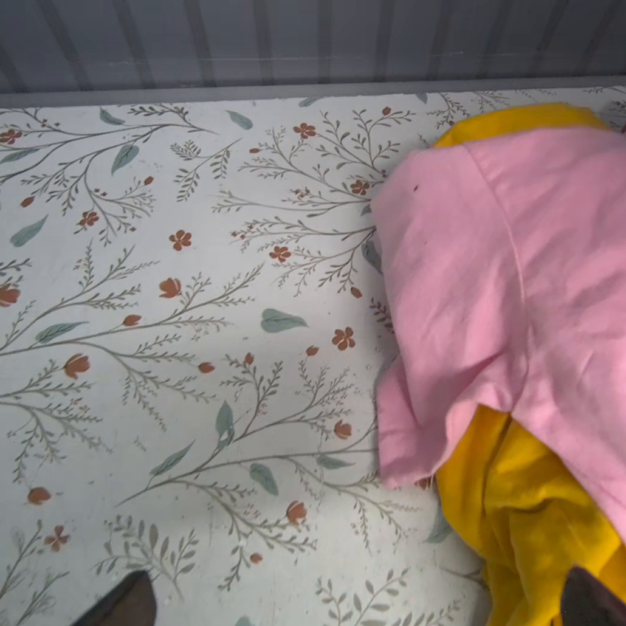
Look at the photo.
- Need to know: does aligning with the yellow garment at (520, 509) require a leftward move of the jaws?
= No
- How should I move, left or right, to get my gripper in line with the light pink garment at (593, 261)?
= right
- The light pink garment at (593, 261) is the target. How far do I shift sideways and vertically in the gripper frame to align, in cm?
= 10.3 right / 4.4 up
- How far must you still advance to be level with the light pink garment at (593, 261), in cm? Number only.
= 11.0
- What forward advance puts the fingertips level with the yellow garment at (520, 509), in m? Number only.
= 0.078
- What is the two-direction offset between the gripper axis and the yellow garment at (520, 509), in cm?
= 7.8 right / 5.6 down
